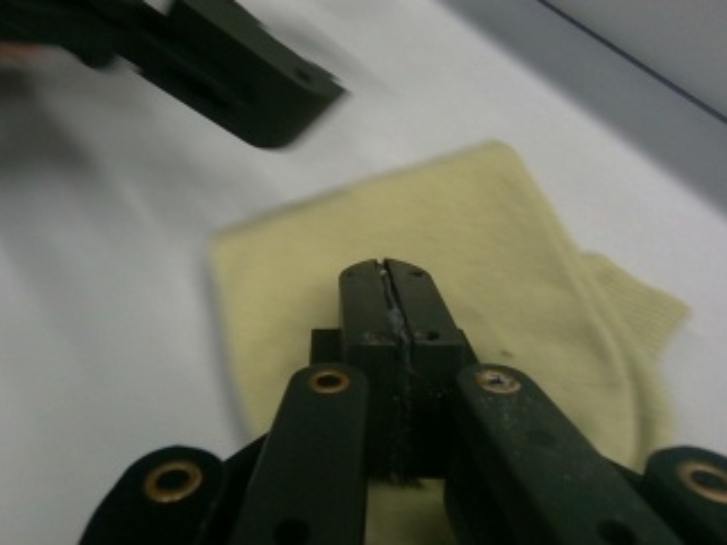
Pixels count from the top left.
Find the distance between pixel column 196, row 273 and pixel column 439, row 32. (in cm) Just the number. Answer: 12.5
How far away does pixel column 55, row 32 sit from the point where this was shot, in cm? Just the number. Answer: 8.4
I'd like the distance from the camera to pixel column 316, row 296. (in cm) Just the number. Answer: 10.4
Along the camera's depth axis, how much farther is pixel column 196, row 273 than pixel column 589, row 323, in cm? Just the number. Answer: 3.8
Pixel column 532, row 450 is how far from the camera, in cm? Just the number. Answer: 5.4
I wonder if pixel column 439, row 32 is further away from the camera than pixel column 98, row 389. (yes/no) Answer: yes
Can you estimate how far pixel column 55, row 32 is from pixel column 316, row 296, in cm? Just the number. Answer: 6.8
